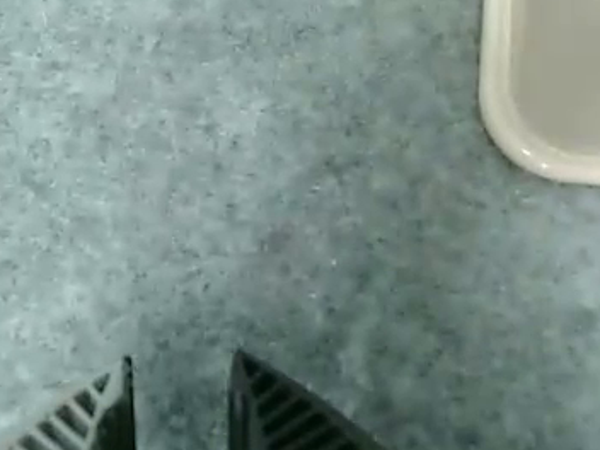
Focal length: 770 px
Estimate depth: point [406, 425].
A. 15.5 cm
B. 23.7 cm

A

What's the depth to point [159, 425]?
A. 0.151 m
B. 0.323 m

A

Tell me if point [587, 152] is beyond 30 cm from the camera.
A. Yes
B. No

B

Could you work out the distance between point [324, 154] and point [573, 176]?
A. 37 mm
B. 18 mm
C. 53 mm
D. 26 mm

C

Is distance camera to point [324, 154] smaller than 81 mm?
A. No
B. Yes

A

